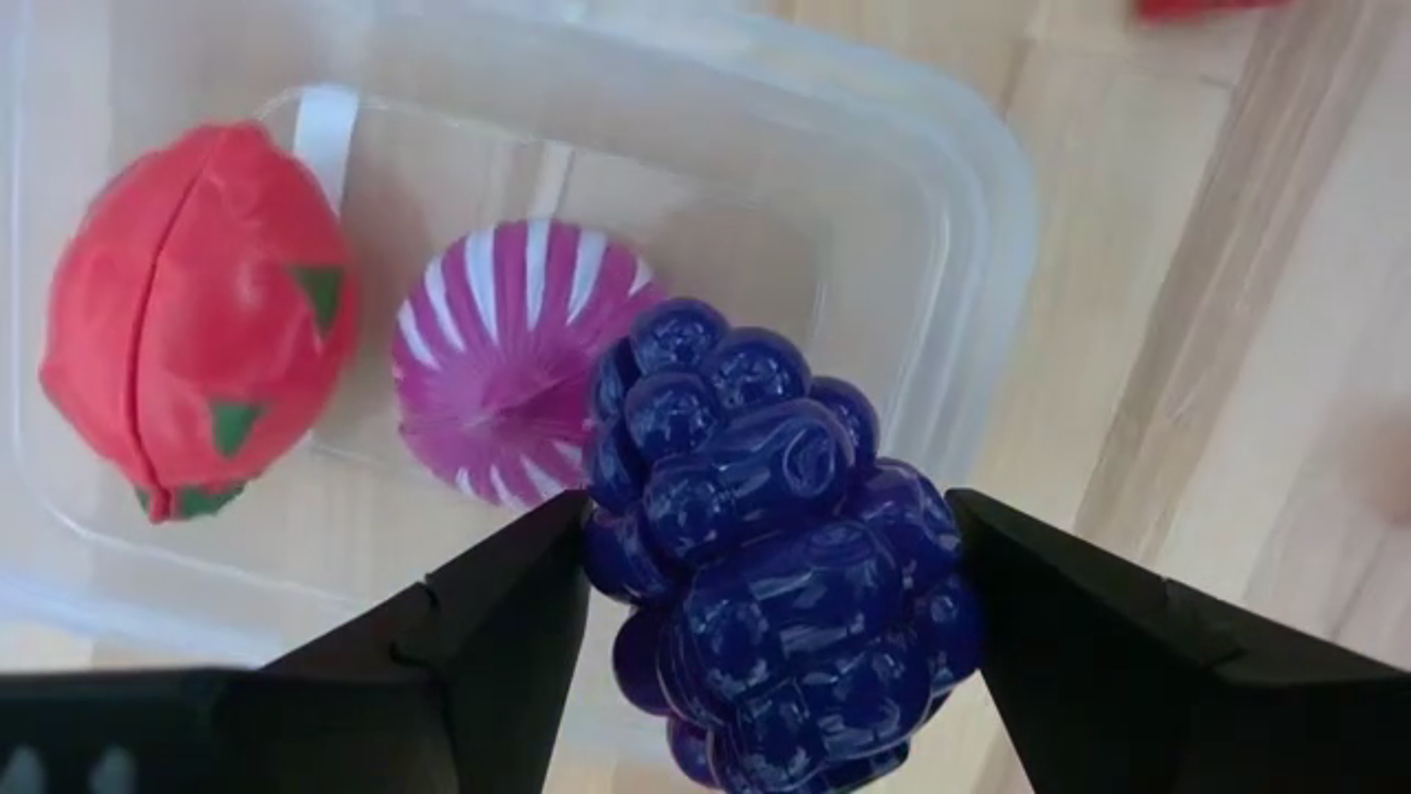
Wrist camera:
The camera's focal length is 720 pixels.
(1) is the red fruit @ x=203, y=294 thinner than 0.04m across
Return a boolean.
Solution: False
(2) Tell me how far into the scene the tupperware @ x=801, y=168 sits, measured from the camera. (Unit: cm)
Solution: 15.4cm.
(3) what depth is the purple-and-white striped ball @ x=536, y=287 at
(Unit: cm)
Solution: 12.0cm.
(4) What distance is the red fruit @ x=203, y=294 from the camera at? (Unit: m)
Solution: 0.120m.
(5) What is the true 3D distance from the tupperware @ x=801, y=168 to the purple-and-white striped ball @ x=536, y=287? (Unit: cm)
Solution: 6.7cm.
